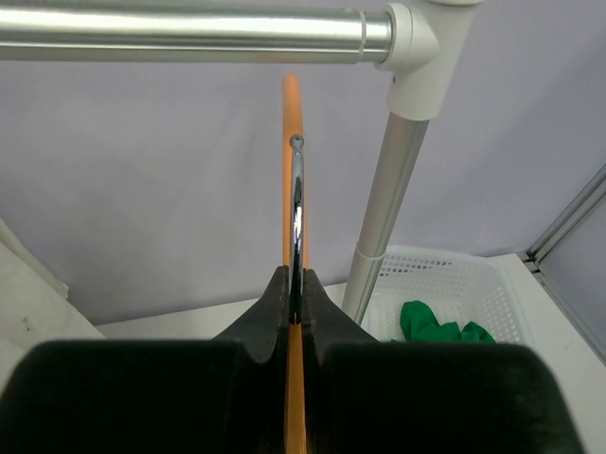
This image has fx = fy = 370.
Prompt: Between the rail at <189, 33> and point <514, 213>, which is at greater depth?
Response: point <514, 213>

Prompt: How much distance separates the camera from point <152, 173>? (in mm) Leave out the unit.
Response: 420

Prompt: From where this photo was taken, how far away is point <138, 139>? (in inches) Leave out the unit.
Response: 15

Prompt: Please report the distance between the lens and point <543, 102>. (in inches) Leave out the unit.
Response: 20

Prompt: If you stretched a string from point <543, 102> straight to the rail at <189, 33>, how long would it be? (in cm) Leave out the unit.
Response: 54

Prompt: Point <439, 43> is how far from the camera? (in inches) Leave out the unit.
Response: 6

